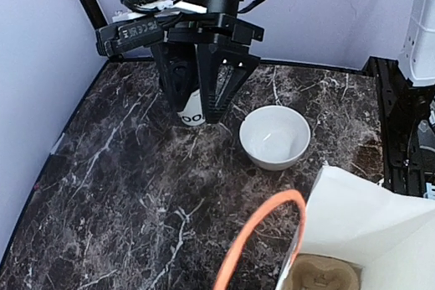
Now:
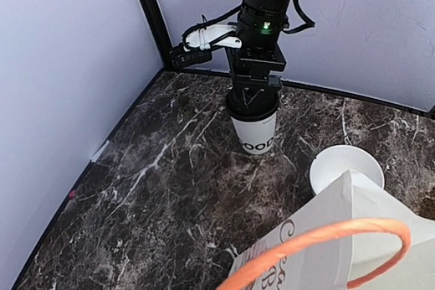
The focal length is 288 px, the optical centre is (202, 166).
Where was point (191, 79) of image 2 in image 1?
[134, 66]
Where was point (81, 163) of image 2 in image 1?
[42, 157]
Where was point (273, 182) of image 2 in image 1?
[211, 147]
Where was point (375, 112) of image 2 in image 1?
[305, 75]
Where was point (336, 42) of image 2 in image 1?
[263, 15]
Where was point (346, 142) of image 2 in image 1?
[277, 104]
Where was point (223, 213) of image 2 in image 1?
[169, 180]
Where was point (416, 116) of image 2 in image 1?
[345, 74]
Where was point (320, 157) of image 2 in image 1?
[249, 118]
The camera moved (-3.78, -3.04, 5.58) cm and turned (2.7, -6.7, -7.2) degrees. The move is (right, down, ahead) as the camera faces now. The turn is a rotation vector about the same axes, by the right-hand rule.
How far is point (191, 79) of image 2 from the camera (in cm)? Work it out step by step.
Match in image 1: (134, 66)
Lens distortion: too large to triangulate
Depth by eye ≈ 69.9 cm
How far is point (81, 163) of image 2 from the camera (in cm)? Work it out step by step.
Match in image 1: (42, 157)
Lens distortion: too large to triangulate
Depth by eye ≈ 61.2 cm
